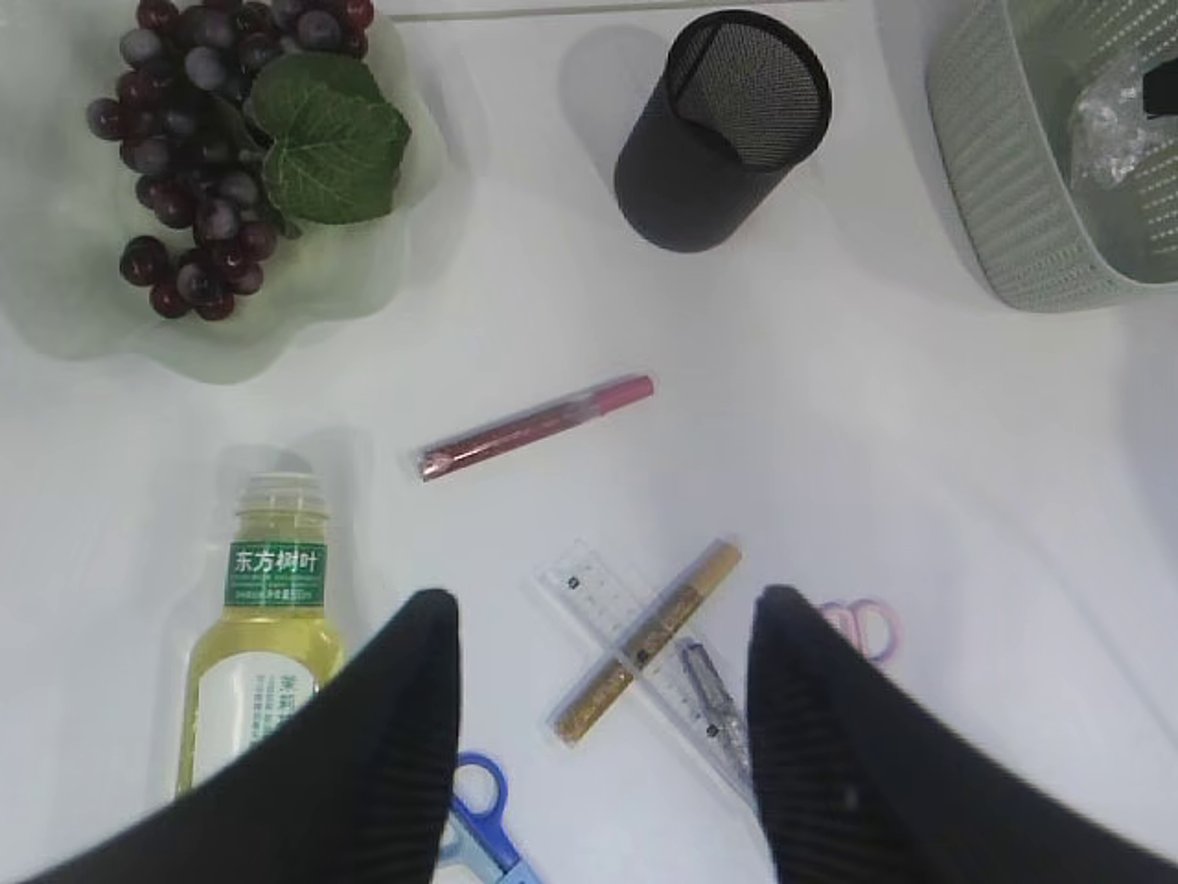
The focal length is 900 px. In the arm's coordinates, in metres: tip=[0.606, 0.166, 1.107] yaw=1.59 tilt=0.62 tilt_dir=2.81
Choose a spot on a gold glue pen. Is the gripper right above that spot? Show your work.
Gold glue pen: pixel (672, 608)
Going straight down, the gripper lands at: (431, 618)
Error right in the image ~ 0.121 m
Error up in the image ~ 0.005 m
Image right, in the arm's axes = (cos(yaw), sin(yaw)) = (cos(1.59), sin(1.59)) = (-0.019, 1.000)
Image up, in the arm's axes = (-sin(yaw), cos(yaw)) = (-1.000, -0.019)
Move = error right * image right + error up * image up = 0.121 * (-0.019, 1.000) + 0.005 * (-1.000, -0.019) = (-0.007, 0.121) m
New position = tip + move = (0.606, 0.166) + (-0.007, 0.121) = (0.599, 0.287) m
Length of the move = sqrt((-0.007)**2 + 0.121**2) = 0.121 m
Lined up (within 0.02 m)? 0.121 >= 0.02, so no
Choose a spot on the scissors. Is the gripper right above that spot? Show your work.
Scissors: pixel (481, 846)
Going straight down, the gripper lands at: (431, 618)
Error right in the image ~ 0.027 m
Error up in the image ~ -0.103 m
Image right, in the arm's axes = (cos(yaw), sin(yaw)) = (cos(1.59), sin(1.59)) = (-0.019, 1.000)
Image up, in the arm's axes = (-sin(yaw), cos(yaw)) = (-1.000, -0.019)
Move = error right * image right + error up * image up = 0.027 * (-0.019, 1.000) + (-0.103) * (-1.000, -0.019) = (0.102, 0.029) m
New position = tip + move = (0.606, 0.166) + (0.102, 0.029) = (0.708, 0.195) m
Length of the move = sqrt(0.102**2 + 0.029**2) = 0.106 m
Lined up (within 0.02 m)? 0.106 >= 0.02, so no
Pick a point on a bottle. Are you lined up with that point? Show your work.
Bottle: pixel (271, 649)
Going straight down, the gripper lands at: (431, 618)
Error right in the image ~ -0.067 m
Error up in the image ~ -0.012 m
Image right, in the arm's axes = (cos(yaw), sin(yaw)) = (cos(1.59), sin(1.59)) = (-0.019, 1.000)
Image up, in the arm's axes = (-sin(yaw), cos(yaw)) = (-1.000, -0.019)
Move = error right * image right + error up * image up = -0.067 * (-0.019, 1.000) + (-0.012) * (-1.000, -0.019) = (0.013, -0.067) m
New position = tip + move = (0.606, 0.166) + (0.013, -0.067) = (0.619, 0.099) m
Length of the move = sqrt(0.013**2 + (-0.067)**2) = 0.068 m
Lined up (within 0.02 m)? 0.068 >= 0.02, so no
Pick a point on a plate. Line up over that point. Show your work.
Plate: pixel (70, 212)
Going straight down, the gripper lands at: (431, 618)
Error right in the image ~ -0.179 m
Error up in the image ~ 0.191 m
Image right, in the arm's axes = (cos(yaw), sin(yaw)) = (cos(1.59), sin(1.59)) = (-0.019, 1.000)
Image up, in the arm's axes = (-sin(yaw), cos(yaw)) = (-1.000, -0.019)
Move = error right * image right + error up * image up = -0.179 * (-0.019, 1.000) + 0.191 * (-1.000, -0.019) = (-0.188, -0.183) m
New position = tip + move = (0.606, 0.166) + (-0.188, -0.183) = (0.418, -0.017) m
Length of the move = sqrt((-0.188)**2 + (-0.183)**2) = 0.262 m
Already lined up (within 0.02 m)? 0.262 >= 0.02, so no
